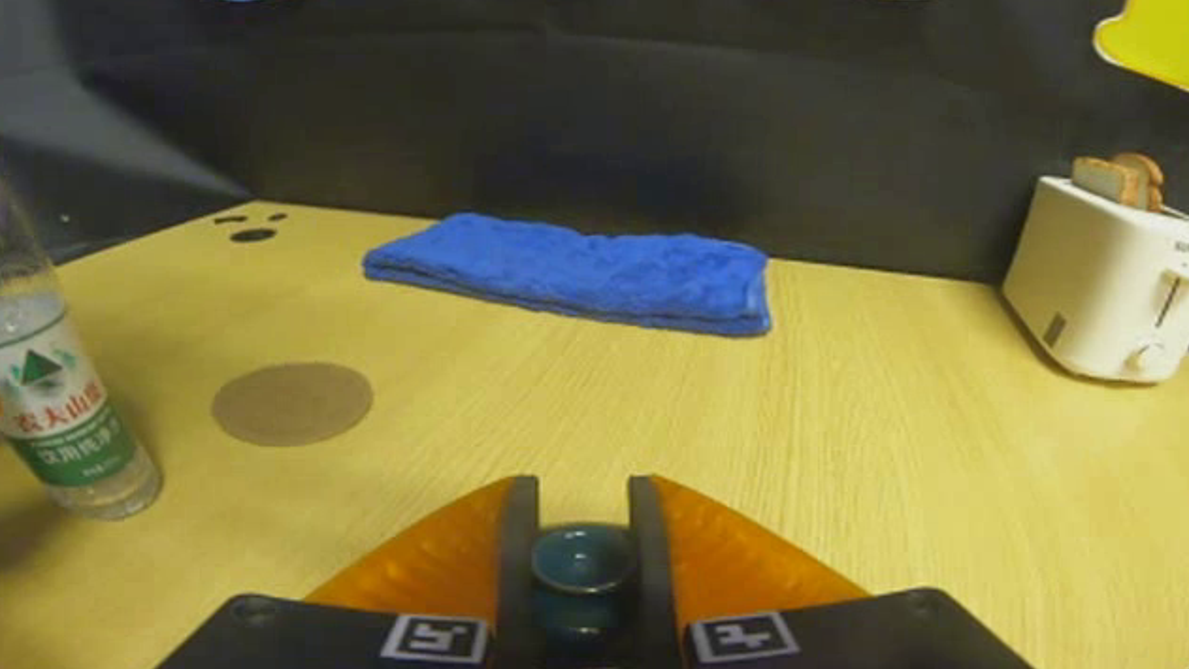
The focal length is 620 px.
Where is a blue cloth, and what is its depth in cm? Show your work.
Location: (647, 281)
Edge pixels: (377, 247), (763, 291)
Span in pixels = √((763 − 377)² + (291 − 247)²) = 388 px
Physical span ≈ 33.7 cm
Depth = focal length × physical span ÷ span in pixels = 620 × 33.7 ÷ 388 = 53.9 cm
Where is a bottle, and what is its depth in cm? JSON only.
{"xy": [95, 455], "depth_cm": 20.1}
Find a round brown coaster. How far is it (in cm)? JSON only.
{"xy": [287, 404], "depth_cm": 33.4}
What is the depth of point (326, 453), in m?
0.295
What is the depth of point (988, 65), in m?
0.414
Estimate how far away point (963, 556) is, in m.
0.221
